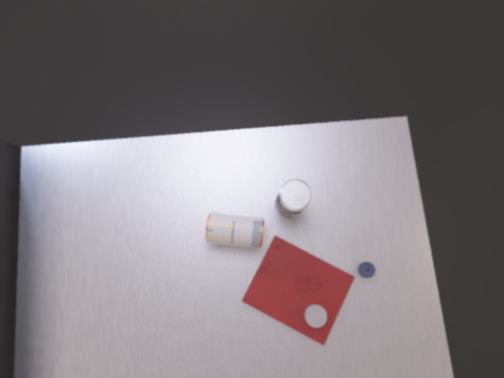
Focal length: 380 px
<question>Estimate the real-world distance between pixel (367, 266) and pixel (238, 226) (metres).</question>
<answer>0.300 m</answer>
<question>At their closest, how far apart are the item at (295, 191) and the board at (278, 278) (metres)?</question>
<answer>0.046 m</answer>
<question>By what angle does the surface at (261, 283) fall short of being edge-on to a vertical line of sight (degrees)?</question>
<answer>90°</answer>
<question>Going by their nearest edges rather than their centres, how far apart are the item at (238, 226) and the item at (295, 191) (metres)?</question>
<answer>0.038 m</answer>
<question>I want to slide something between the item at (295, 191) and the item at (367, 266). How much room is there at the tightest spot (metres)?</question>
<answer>0.174 m</answer>
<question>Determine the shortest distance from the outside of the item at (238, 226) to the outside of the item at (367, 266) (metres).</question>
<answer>0.222 m</answer>
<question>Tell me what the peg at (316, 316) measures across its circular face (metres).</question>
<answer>0.046 m</answer>
